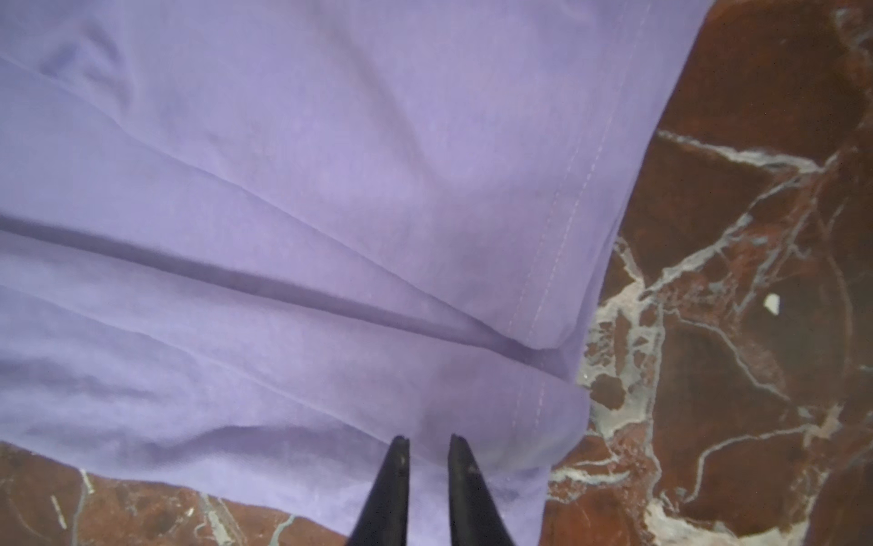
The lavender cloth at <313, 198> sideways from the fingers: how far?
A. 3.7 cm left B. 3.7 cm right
A.

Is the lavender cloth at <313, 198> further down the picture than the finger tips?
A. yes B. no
B.

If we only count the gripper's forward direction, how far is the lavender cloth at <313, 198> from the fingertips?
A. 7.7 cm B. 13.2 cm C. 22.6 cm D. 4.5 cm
D.

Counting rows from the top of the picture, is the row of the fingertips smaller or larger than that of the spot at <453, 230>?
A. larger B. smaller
A.

